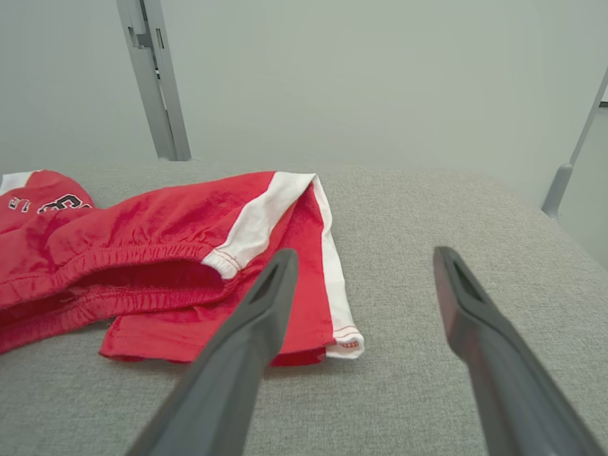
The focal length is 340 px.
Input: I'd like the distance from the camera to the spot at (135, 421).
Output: Roughly 19.1 cm
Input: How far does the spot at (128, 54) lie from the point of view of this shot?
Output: Roughly 72.0 cm
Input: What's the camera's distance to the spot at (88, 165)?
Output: Roughly 47.3 cm
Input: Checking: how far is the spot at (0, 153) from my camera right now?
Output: Roughly 83.6 cm
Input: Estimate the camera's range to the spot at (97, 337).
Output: Roughly 23.1 cm
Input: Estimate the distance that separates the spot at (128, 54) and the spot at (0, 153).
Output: Roughly 39.6 cm
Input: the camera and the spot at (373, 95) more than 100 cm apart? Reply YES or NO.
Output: NO
